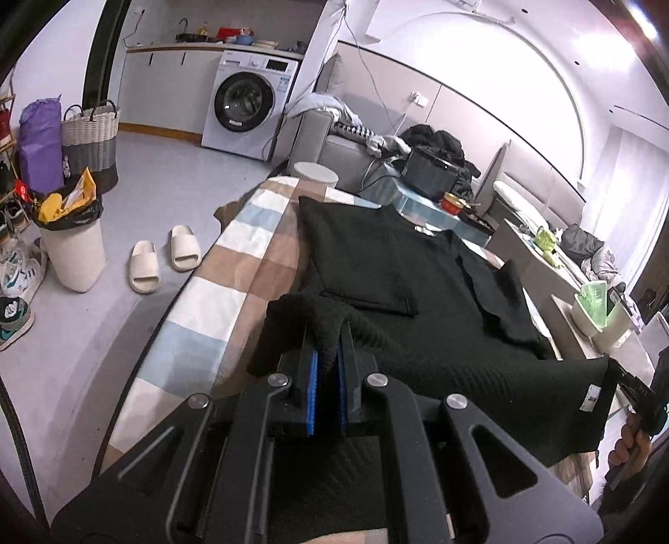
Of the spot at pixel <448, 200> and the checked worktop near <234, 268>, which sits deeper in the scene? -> The spot at pixel <448, 200> is further away.
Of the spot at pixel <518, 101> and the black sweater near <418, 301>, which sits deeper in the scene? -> The spot at pixel <518, 101> is further away.
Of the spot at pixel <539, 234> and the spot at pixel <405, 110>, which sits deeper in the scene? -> The spot at pixel <405, 110> is further away.
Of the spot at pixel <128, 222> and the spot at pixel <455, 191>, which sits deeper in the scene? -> The spot at pixel <455, 191> is further away.
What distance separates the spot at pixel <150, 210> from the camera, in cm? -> Depth: 119.1 centimetres.
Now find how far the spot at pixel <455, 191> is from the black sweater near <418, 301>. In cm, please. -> Around 158.7 centimetres.
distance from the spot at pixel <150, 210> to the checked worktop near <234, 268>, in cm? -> 127.3 centimetres or so.
